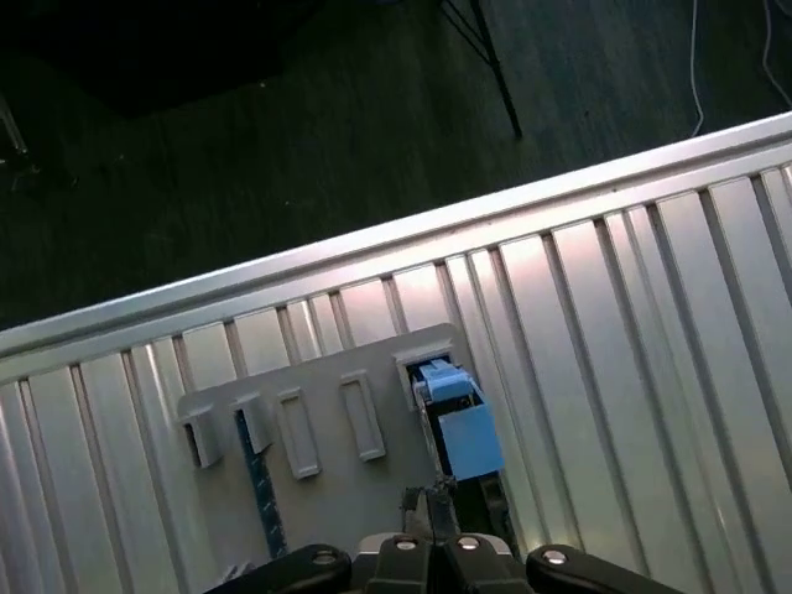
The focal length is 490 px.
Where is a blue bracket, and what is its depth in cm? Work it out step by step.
Location: (468, 427)
Opposite edges: (439, 425), (487, 407)
Apparent size = √((487 - 439)² + (425 - 407)²) = 51 px
Real size ≈ 2.0 cm
Distance from the camera = focal length × real size / apparent size = 490 × 2.0 / 51 = 19.2 cm
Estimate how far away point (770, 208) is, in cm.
35.3
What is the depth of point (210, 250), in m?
1.15
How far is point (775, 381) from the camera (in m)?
0.34
